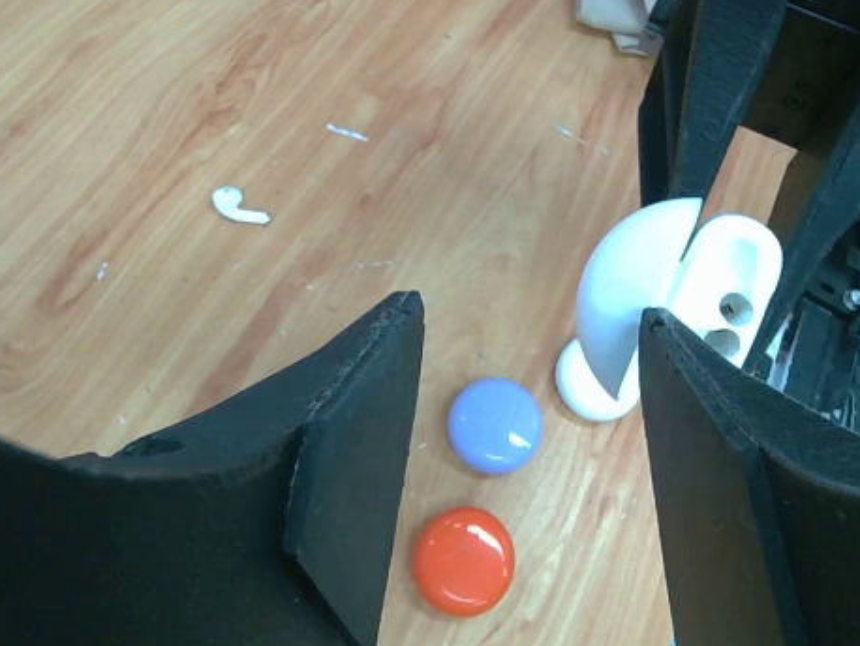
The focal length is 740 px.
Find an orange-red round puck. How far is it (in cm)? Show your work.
Location: (464, 562)
Endpoints: (414, 562), (513, 562)
Size in pixels = 513 - 414 = 99 px
Actual size ≈ 4.7 cm
Depth = focal length × actual size / size in pixels = 740 × 4.7 / 99 = 35.1 cm
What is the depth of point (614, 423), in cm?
41.9
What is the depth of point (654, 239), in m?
0.15
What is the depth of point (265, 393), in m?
0.09
